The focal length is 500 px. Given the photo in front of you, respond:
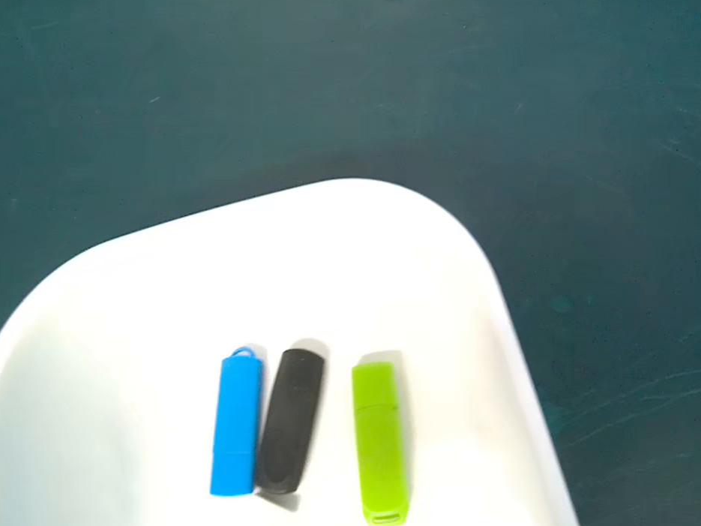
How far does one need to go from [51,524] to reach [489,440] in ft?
0.52

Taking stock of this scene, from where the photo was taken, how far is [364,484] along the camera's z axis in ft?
0.64

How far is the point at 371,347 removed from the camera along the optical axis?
0.22 metres

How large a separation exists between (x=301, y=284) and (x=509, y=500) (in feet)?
0.40

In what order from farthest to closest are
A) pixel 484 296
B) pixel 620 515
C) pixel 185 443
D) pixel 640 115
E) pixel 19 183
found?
pixel 19 183, pixel 640 115, pixel 185 443, pixel 620 515, pixel 484 296

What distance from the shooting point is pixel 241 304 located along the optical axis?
0.742ft

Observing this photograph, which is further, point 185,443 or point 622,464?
point 185,443

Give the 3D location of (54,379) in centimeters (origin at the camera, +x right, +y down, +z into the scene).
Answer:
(-10.2, 3.9, 18.5)

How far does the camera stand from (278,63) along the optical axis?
294 mm

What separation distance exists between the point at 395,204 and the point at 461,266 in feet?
0.10

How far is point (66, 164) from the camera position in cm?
28.5

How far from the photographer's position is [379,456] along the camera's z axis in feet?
0.65

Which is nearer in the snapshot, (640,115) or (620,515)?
(620,515)

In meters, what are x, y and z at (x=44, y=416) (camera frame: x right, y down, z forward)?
(-0.103, 0.050, 0.181)

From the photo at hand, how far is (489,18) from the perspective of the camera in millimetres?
287

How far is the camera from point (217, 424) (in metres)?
0.21

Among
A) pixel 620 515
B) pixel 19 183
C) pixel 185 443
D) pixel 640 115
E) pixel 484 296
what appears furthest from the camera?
pixel 19 183

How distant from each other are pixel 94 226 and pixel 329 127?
4.99 inches

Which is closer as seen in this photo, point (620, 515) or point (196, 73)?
point (620, 515)

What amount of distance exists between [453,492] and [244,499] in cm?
8.7

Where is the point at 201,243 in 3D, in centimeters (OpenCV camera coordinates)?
(-5.3, -0.6, 19.3)

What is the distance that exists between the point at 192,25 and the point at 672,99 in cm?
26.6

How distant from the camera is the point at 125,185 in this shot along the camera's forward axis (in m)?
0.28
